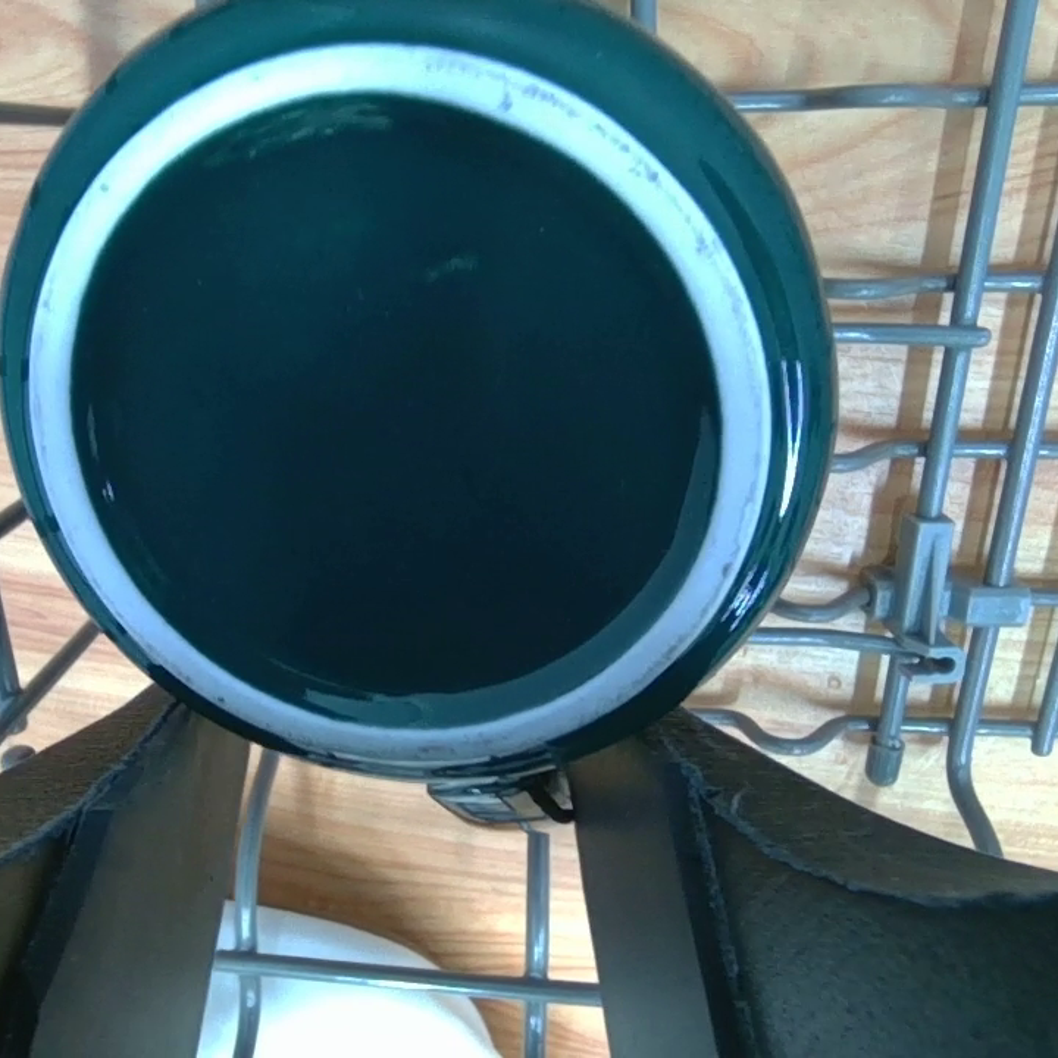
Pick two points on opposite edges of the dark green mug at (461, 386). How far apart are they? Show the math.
Physical size ≈ 7.3 cm
Edges: (18, 231), (815, 511)
Size in the image = √((815 − 18)² + (511 − 231)²) = 845 px
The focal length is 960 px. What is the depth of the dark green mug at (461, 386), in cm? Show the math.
Depth = focal length × physical size ÷ size in the image = 960 × 7.3 ÷ 845 = 8.3 cm
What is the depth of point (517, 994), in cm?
21.4
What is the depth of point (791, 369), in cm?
7.7
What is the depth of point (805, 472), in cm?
8.0
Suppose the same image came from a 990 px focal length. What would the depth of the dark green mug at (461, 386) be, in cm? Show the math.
Depth = focal length × physical size ÷ size in the image = 990 × 7.3 ÷ 845 = 8.6 cm
